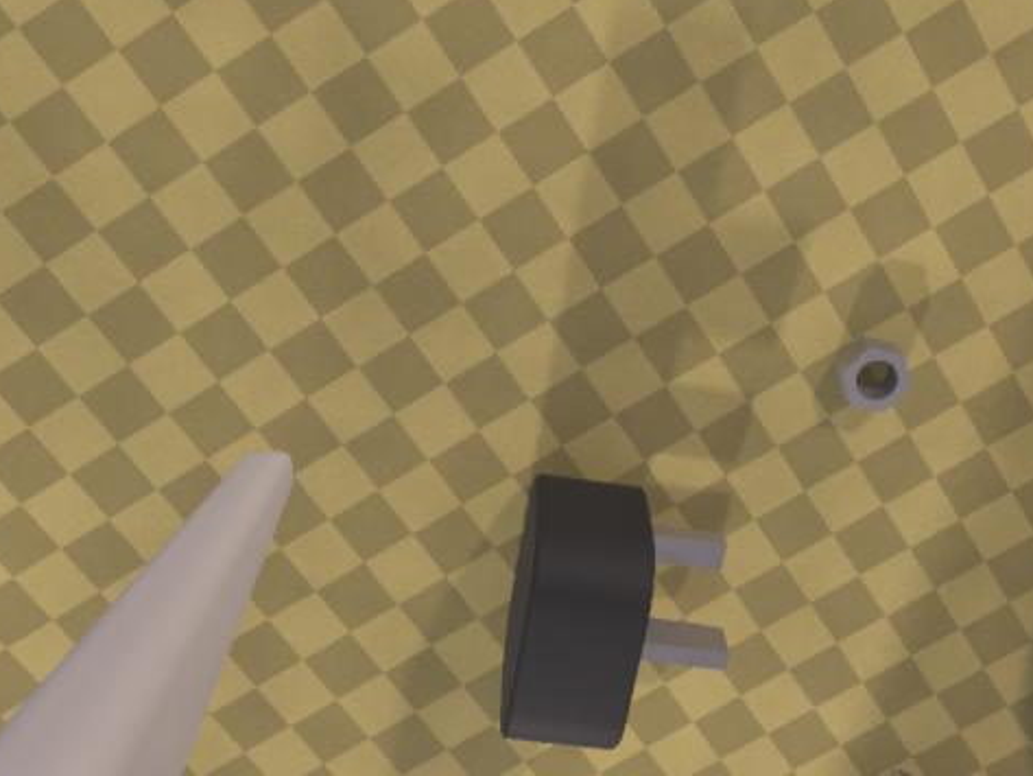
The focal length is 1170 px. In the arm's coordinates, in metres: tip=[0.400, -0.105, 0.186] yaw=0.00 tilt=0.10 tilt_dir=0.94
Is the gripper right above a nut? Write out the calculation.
Nut: at (881, 390)
Spot straight below the gripper: (620, 203)
Error right in the picture ≈ 0.054 m
Error up in the picture ≈ -0.038 m
Picture right, in the arm's axes = (cos(yaw), sin(yaw)) = (cos(0.00), sin(0.00)) = (1.000, 0.000)
Picture up, in the arm's axes = (-sin(yaw), cos(yaw)) = (0.000, 1.000)
Move = error right * picture right + error up * picture up = 0.054 * (1.000, 0.000) + (-0.038) * (0.000, 1.000) = (0.054, -0.038) m
Target = tip + move = (0.400, -0.105) + (0.054, -0.038) = (0.454, -0.143) m
Length of the move = sqrt(0.054^2 + (-0.038)^2) = 0.066 m
Lined up (within 0.02 m)? 0.066 >= 0.02, so no
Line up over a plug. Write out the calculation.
Plug: at (595, 610)
Spot straight below the gripper: (620, 203)
Error right in the picture ≈ -0.006 m
Error up in the picture ≈ -0.065 m
Picture right, in the arm's axes = (cos(yaw), sin(yaw)) = (cos(0.00), sin(0.00)) = (1.000, 0.000)
Picture up, in the arm's axes = (-sin(yaw), cos(yaw)) = (0.000, 1.000)
Move = error right * picture right + error up * picture up = -0.006 * (1.000, 0.000) + (-0.065) * (0.000, 1.000) = (-0.006, -0.065) m
Target = tip + move = (0.400, -0.105) + (-0.006, -0.065) = (0.394, -0.170) m
Length of the move = sqrt((-0.006)^2 + (-0.065)^2) = 0.065 m
Already lined up (within 0.02 m)? 0.065 >= 0.02, so no
